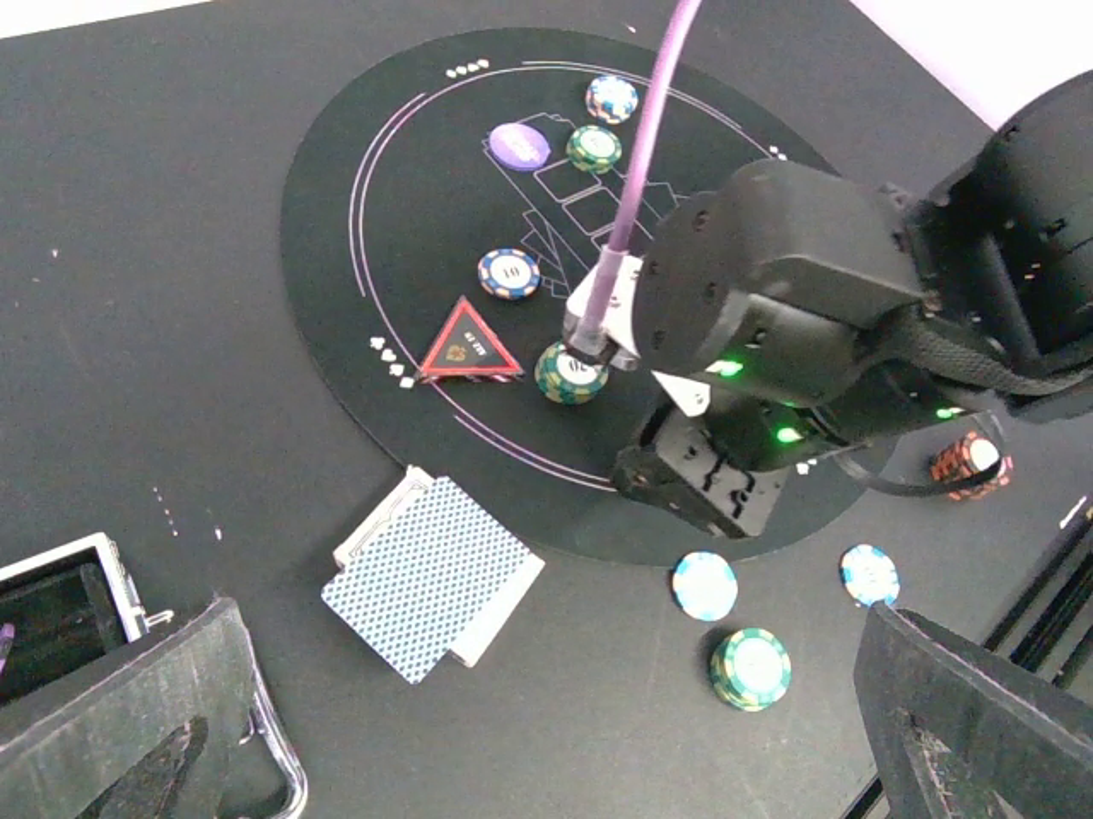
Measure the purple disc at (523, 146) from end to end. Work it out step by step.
Real size: about 4.6 cm
Endpoints: (490, 146), (549, 146)
Size in pixels = 549 - 490 = 59 px
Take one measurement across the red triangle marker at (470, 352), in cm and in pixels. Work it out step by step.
Real size: about 4.7 cm
Endpoints: (437, 380), (494, 334)
Size in pixels = sqrt((494 - 437)^2 + (380 - 334)^2) = 73 px
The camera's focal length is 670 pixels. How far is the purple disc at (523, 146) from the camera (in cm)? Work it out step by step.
Depth = focal length * real size / size in pixels = 670 * 4.6 / 59 = 52.2 cm
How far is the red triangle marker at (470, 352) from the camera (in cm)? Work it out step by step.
Depth = focal length * real size / size in pixels = 670 * 4.7 / 73 = 43.1 cm
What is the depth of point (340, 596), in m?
0.312
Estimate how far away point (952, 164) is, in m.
0.659
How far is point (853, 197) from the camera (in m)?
0.190
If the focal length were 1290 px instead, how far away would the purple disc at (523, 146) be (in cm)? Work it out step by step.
Depth = focal length * real size / size in pixels = 1290 * 4.6 / 59 = 100.6 cm
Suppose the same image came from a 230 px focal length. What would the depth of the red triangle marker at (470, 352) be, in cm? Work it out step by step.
Depth = focal length * real size / size in pixels = 230 * 4.7 / 73 = 14.8 cm
